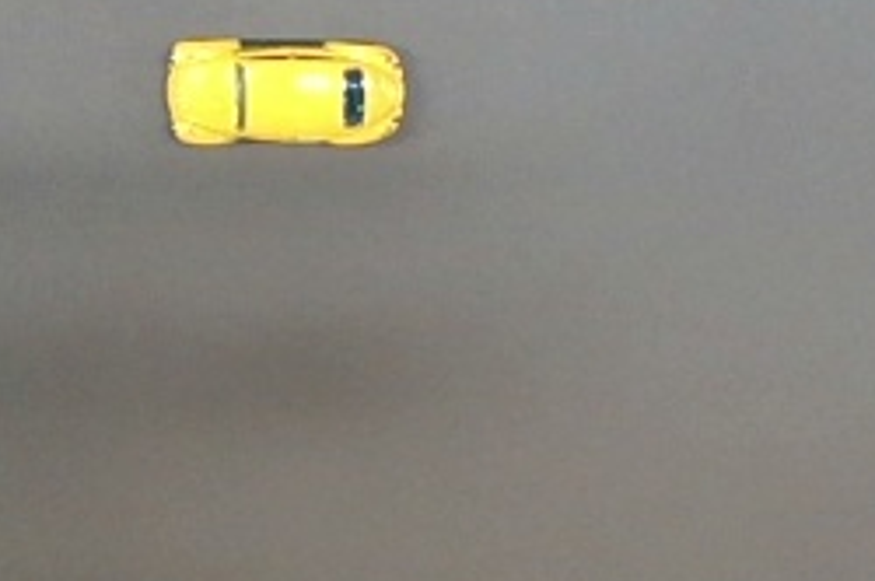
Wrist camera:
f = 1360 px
[request] the yellow beetle car at 232,89 how wide
[reply] ~4 cm
[request] What is the true length of the yellow beetle car at 232,89, not its size in pixels?
[reply] ~10 cm
[request] Tell me the distance from the viewpoint to the yellow beetle car at 232,89.
[reply] ~58 cm
